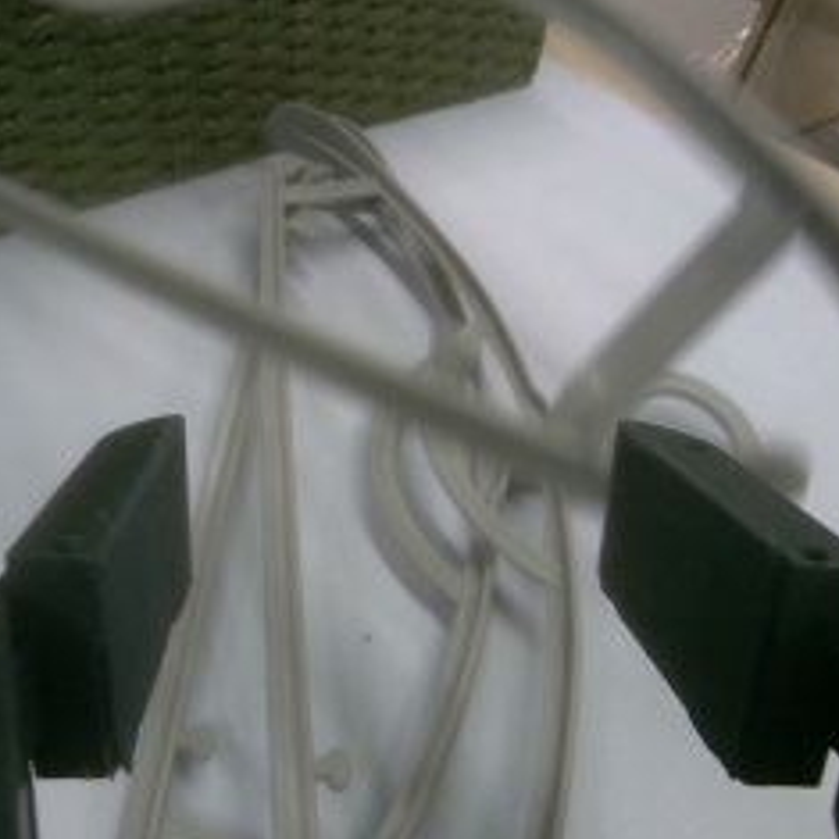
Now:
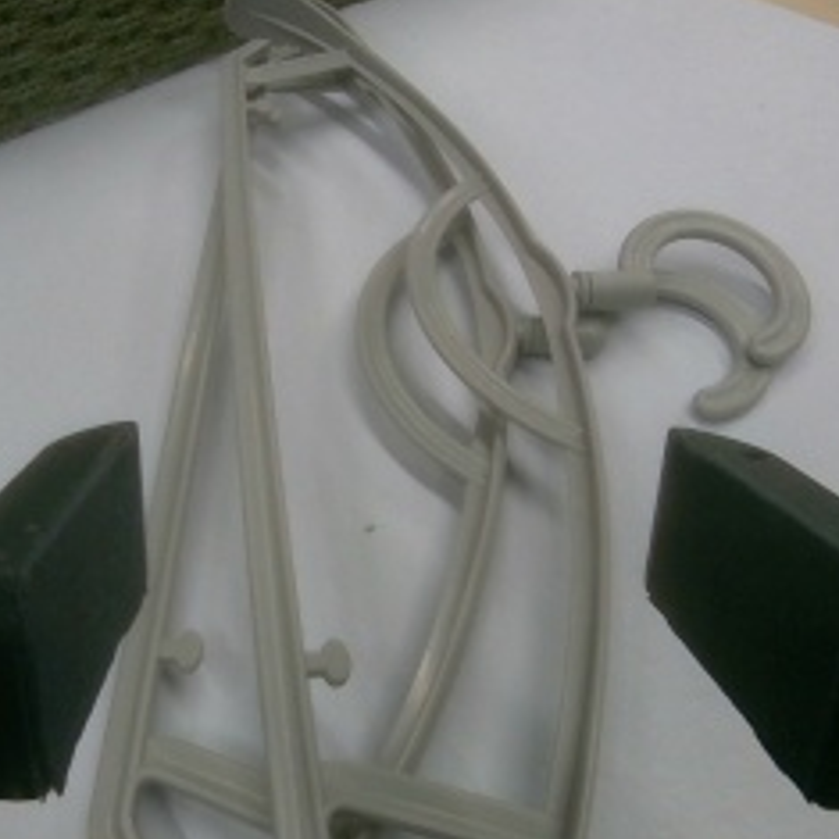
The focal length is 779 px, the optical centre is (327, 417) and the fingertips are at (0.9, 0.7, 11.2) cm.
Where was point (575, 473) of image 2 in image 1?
[553, 607]
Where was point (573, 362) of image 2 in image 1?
[558, 505]
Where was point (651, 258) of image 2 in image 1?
[635, 409]
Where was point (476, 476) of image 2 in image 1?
[466, 599]
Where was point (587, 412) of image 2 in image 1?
[568, 552]
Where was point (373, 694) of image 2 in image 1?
[364, 799]
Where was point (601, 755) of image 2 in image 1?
out of view
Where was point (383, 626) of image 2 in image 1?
[375, 734]
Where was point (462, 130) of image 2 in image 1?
[472, 267]
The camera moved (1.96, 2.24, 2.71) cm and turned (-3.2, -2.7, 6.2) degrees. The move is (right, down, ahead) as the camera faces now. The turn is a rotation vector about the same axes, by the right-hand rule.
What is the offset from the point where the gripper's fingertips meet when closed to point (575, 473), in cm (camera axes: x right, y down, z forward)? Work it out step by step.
Same point in image 1: (553, 607)
Lens distortion: small
Corrected for the turn = (553, 607) rotated by (3.2, 2.7, -6.2) degrees = (608, 537)
Shift in y = 537 − 473 = 64 px
Pixels from centre = 537 − 417 = 120 px
Depth = (focal length × move down − pixels from centre × move ahead) ÷ shift = (779 × 2.24 − 120 × 2.71) ÷ 64 = (1744.96 − 325.2) ÷ 64 = 1419.76 ÷ 64 = 22.2 cm
Right of the camera = (x − centre x) × depth ÷ focal length = (575 − 327) × 22.2 ÷ 779 = 7.1 cm
Down from the camera = (y − centre y) × depth ÷ focal length = (473 − 417) × 22.2 ÷ 779 = 1.6 cm
From the fingertips = (right, down, depth) − fingertips = (7.1, 1.6, 22.2) − (0.9, 0.7, 11.2) = (6.2, 0.9, 11.0) cm
Between the fingers? no
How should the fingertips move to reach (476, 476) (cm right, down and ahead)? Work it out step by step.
Same point in image 1: (466, 599)
Lens distortion: small
Corrected for the turn = (466, 599) rotated by (3.2, 2.7, -6.2) degrees = (519, 537)
Shift in y = 537 − 476 = 61 px
Pixels from centre = 537 − 417 = 120 px
Depth = (focal length × move down − pixels from centre × move ahead) ÷ shift = (779 × 2.24 − 120 × 2.71) ÷ 61 = (1744.96 − 325.2) ÷ 61 = 1419.76 ÷ 61 = 23.3 cm
Right of the camera = (x − centre x) × depth ÷ focal length = (476 − 327) × 23.3 ÷ 779 = 4.5 cm
Down from the camera = (y − centre y) × depth ÷ focal length = (476 − 417) × 23.3 ÷ 779 = 1.8 cm
From the fingertips = (right, down, depth) − fingertips = (4.5, 1.8, 23.3) − (0.9, 0.7, 11.2) = (3.6, 1.1, 12.1) cm
Between the fingers? no
